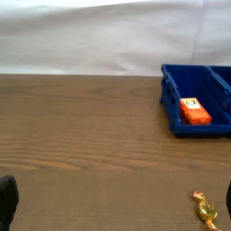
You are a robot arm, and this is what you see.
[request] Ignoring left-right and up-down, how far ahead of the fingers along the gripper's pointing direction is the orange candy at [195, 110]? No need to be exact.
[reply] Something like 28 cm.
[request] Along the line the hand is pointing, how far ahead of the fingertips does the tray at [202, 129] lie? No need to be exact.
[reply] 25 cm along the approach axis.
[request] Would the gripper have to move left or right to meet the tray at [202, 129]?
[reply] Right, judging by the image.
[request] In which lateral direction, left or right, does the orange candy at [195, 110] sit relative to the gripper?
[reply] Right.
